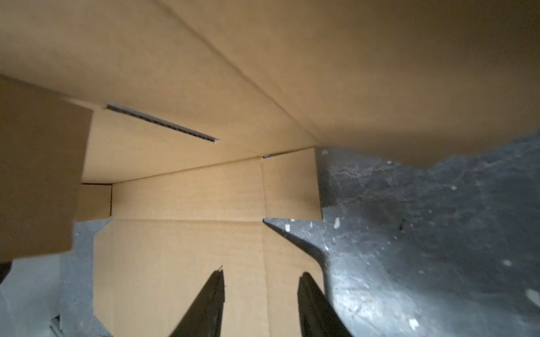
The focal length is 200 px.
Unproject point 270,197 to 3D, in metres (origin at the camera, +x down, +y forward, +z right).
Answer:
(0.021, 0.154, -0.001)

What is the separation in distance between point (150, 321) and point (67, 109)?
0.916ft

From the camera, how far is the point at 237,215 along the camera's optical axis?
0.558 ft

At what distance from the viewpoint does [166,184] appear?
220 millimetres

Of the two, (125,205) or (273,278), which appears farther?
(125,205)

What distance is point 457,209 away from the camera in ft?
0.340

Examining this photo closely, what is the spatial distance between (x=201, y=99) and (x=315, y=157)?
3.60 inches

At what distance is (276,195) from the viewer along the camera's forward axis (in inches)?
5.94

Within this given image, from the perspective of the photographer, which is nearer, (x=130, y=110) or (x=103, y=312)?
(x=130, y=110)

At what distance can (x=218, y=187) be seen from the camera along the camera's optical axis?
0.180m

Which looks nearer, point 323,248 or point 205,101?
point 205,101

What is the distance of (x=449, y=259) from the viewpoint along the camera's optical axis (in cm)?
10.5

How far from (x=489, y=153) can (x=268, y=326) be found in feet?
0.559

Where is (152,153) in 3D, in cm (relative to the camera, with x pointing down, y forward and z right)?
(-0.9, 13.4, -8.2)

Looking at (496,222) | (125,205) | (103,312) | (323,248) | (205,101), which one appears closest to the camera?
(205,101)

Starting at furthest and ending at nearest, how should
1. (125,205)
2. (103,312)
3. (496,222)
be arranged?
(103,312) > (125,205) > (496,222)

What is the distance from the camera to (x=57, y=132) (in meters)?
0.058

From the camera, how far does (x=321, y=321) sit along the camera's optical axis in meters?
0.064

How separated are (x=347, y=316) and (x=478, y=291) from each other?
0.224 ft

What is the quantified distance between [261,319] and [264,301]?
0.015m

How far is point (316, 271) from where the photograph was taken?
0.451 ft

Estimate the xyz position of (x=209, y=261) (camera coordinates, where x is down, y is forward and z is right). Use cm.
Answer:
(8.4, 18.7, -5.9)

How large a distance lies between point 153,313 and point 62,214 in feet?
0.816
